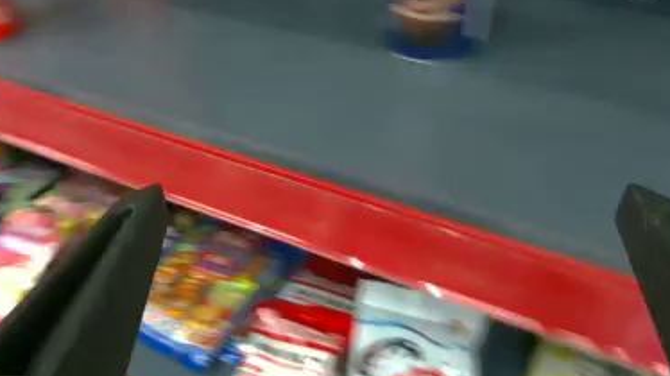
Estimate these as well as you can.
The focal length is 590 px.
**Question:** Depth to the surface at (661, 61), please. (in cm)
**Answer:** Approximately 42.2 cm

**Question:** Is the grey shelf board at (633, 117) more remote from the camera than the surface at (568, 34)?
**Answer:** No

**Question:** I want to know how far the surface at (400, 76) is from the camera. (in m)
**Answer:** Approximately 0.406 m

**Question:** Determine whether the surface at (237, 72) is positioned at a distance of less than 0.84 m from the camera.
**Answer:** Yes

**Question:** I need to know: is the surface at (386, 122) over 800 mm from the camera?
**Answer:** No

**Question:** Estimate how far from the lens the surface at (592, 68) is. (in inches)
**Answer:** Approximately 16.3 in

